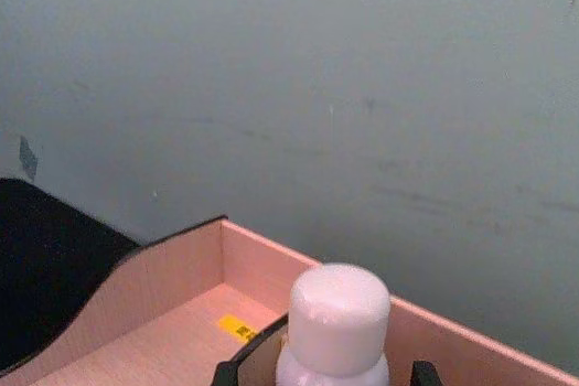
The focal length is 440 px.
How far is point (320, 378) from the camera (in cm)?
15.0
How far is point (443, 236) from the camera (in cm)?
30.5
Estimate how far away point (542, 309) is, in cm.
28.2
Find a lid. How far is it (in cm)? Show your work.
Position in the image: (341, 303)
Opposite edges: (331, 374), (344, 264)
Apparent size = √((344 - 331)² + (374 - 264)²) = 111 px
Real size ≈ 3.9 cm
Distance from the camera = focal length · real size / apparent size = 440 · 3.9 / 111 = 15.5 cm
